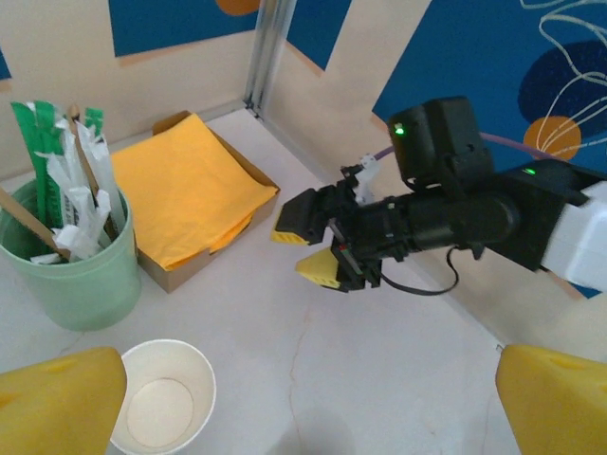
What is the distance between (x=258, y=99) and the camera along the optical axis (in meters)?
0.753

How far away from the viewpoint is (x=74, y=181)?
12.71 inches

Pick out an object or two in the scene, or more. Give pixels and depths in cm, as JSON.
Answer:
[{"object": "white cup", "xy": [164, 403], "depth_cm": 36.7}]

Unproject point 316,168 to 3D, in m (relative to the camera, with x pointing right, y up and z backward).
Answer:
(0.023, 0.113, -0.719)

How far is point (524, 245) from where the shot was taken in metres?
0.250

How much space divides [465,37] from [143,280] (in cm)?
51.1

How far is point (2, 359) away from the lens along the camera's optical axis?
38.4 centimetres

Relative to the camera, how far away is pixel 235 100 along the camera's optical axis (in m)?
0.748

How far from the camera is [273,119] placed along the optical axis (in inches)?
30.72

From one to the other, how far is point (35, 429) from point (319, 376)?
43.6cm

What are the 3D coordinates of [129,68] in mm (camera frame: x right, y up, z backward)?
(-251, 228, -532)

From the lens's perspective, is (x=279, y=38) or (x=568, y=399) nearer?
(x=568, y=399)

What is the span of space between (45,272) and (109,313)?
0.118m

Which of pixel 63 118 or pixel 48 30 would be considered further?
pixel 48 30

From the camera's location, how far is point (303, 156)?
2.394 feet

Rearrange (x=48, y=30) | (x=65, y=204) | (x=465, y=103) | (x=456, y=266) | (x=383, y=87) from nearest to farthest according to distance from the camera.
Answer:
(x=465, y=103)
(x=65, y=204)
(x=48, y=30)
(x=383, y=87)
(x=456, y=266)

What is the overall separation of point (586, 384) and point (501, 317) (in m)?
0.626

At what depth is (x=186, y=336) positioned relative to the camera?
45.1 cm
